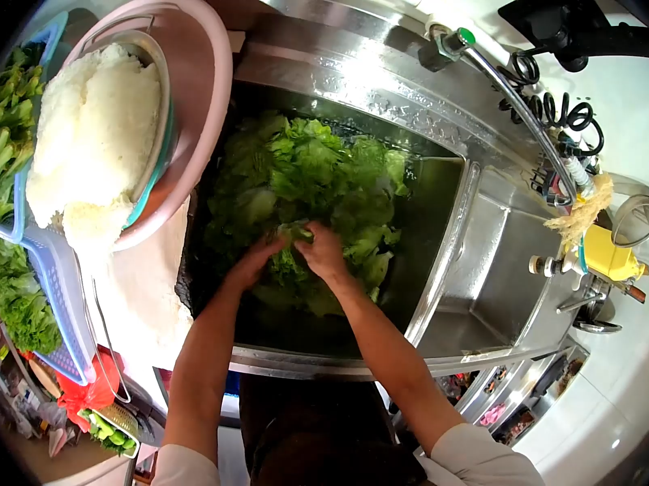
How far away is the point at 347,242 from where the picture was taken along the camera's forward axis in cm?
58.8

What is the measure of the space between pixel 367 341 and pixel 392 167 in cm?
40.2

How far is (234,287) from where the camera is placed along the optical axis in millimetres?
440

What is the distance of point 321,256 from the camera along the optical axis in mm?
471

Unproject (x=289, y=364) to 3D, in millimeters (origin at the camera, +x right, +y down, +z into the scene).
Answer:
(-73, 244, 455)

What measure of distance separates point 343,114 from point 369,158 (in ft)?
0.377

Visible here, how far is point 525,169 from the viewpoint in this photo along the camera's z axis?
1.318 feet

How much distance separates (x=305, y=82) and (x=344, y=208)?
318 mm

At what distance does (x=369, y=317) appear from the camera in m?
0.413

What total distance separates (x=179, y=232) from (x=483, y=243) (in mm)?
928

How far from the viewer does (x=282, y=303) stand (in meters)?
0.584

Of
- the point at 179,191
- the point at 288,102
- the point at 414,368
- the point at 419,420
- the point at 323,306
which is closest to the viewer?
the point at 179,191

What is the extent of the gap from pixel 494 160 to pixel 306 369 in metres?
0.571

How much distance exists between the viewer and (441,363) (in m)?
0.545

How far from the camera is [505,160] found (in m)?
0.395

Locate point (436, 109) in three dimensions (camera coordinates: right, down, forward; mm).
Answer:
(183, -225, 342)

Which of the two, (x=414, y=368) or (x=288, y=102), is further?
(x=288, y=102)

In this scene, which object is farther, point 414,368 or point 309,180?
point 309,180

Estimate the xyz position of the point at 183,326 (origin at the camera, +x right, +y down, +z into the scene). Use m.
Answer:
(-0.264, 0.152, 0.390)

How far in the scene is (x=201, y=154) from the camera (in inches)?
8.14

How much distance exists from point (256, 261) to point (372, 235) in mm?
277

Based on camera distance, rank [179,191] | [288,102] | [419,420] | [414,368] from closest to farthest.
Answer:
[179,191] → [419,420] → [414,368] → [288,102]
